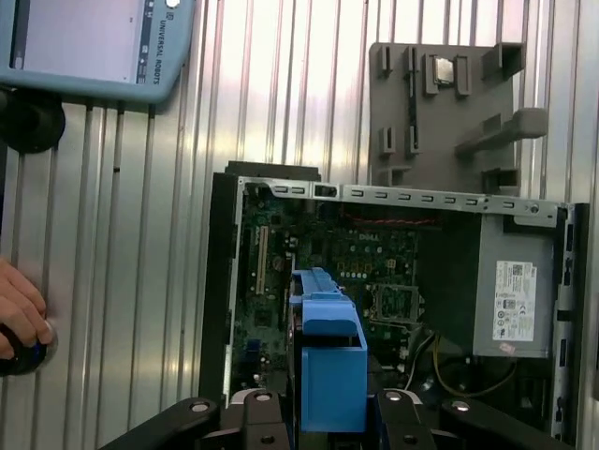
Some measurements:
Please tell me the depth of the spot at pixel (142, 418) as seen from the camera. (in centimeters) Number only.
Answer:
48.7
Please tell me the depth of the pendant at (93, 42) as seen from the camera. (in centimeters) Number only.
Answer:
45.8
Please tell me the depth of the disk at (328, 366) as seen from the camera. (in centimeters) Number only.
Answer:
12.0
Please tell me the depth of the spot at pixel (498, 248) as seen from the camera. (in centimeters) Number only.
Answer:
36.3
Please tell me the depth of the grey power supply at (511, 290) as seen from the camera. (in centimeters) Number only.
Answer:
36.3
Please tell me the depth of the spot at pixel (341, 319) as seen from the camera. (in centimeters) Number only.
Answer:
12.3
